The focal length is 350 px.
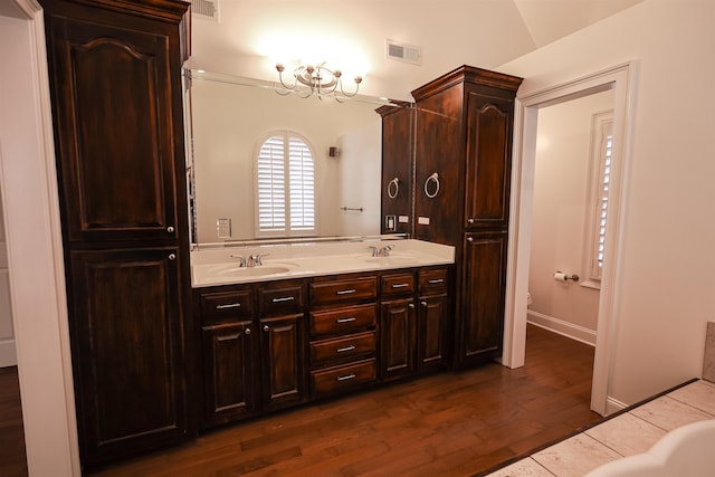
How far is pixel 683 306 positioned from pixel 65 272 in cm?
305

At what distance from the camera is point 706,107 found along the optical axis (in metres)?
1.73

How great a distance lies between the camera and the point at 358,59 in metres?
2.84

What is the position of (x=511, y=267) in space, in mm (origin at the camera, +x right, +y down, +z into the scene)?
(1218, 230, 2807)

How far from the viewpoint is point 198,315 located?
1.92 metres

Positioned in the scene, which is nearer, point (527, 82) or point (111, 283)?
point (111, 283)

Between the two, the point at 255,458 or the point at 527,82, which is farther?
the point at 527,82

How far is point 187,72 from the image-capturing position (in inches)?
89.8

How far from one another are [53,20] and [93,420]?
182 cm

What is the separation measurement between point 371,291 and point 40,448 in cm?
180

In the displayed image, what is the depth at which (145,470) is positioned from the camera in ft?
5.81

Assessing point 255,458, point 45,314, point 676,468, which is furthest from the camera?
point 255,458

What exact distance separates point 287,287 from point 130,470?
118cm

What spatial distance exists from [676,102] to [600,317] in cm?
126

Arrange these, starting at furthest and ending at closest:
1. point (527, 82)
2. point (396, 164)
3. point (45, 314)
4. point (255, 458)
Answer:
point (396, 164) > point (527, 82) > point (255, 458) > point (45, 314)

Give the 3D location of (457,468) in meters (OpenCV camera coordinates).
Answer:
(0.50, 1.16, 1.78)

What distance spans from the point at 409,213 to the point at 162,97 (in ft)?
6.82

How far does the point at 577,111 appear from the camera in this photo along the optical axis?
11.1ft

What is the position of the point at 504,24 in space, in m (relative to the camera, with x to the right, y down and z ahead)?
(1.46, -2.13, 3.52)

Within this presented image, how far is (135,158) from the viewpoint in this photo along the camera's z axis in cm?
169

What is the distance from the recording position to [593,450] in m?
1.28

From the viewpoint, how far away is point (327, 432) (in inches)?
81.0
